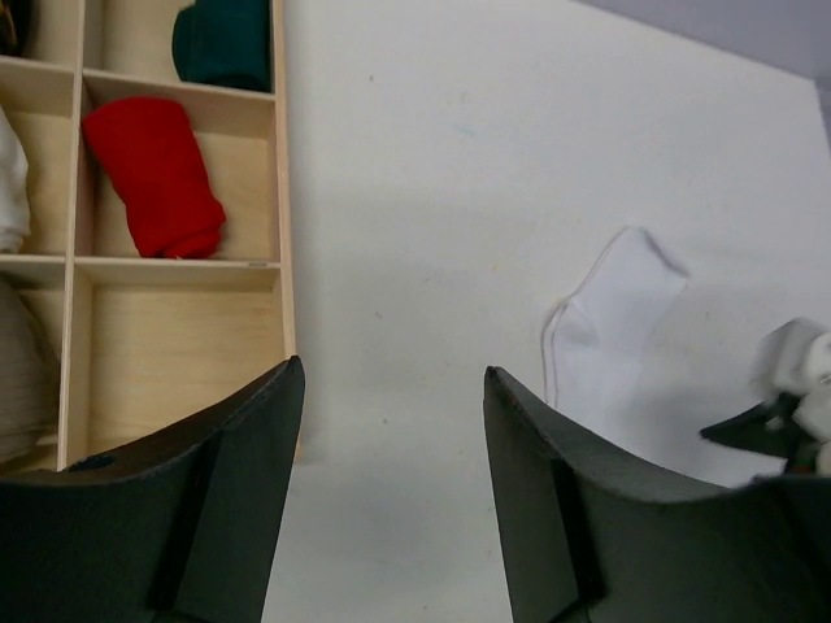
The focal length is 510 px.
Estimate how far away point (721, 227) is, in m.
0.52
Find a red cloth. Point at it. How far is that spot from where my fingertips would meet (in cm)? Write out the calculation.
Where the fingertips would meet: at (393, 375), depth ≈ 14.9 cm
Red cloth: at (139, 136), depth ≈ 28.3 cm
Ahead = object depth - fingertip depth = 28.3 - 14.9 = 13.4 cm
Right of the fingertips ≈ -14.8 cm
Down from the fingertips ≈ -11.8 cm
Straight-line distance = √(ahead² + right² + down²) = √(13.4² + (-14.8)² + (-11.8)²) = 23.2 cm
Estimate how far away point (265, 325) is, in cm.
33.6
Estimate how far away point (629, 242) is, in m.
0.47
